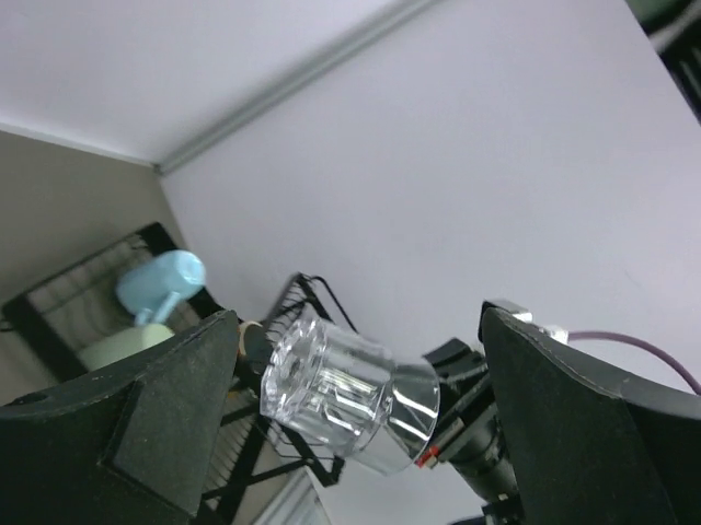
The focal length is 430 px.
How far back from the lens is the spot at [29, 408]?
6.6 cm.
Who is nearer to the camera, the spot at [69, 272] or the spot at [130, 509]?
The spot at [130, 509].
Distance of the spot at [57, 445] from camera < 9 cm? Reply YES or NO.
YES.
